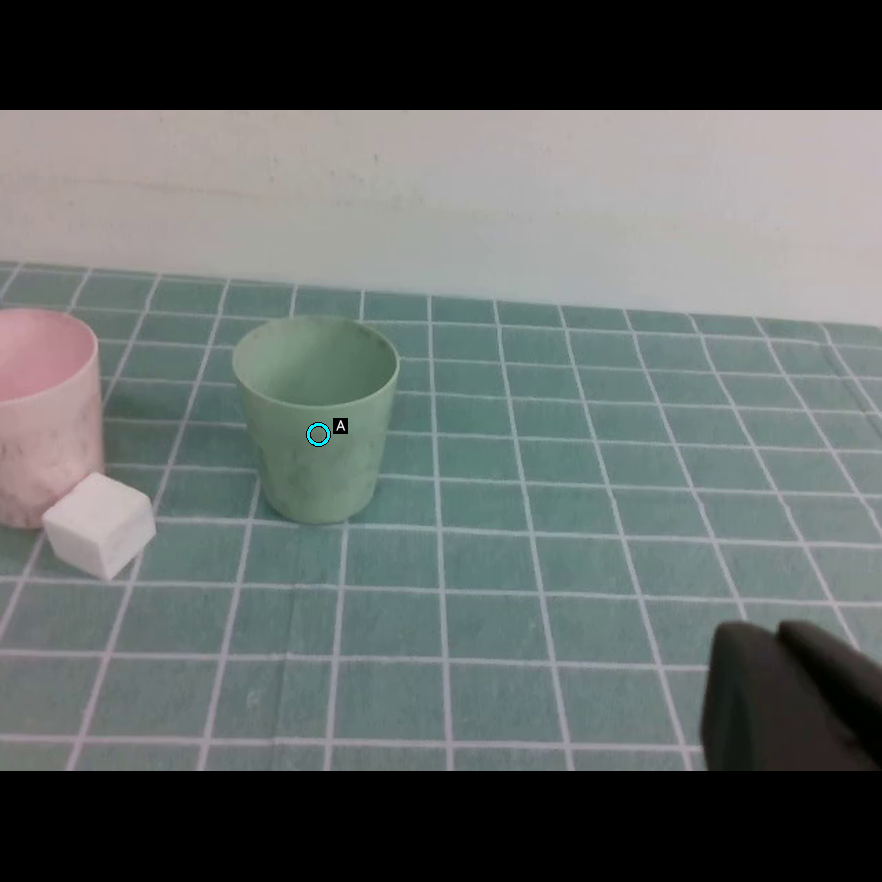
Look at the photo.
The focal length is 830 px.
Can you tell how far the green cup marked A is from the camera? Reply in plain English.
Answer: The green cup marked A lies at roughly 378mm from the camera.
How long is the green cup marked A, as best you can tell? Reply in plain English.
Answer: The estimate for the length of the green cup marked A is 107mm.
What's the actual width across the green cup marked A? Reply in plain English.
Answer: The breadth of the green cup marked A is about 67mm.
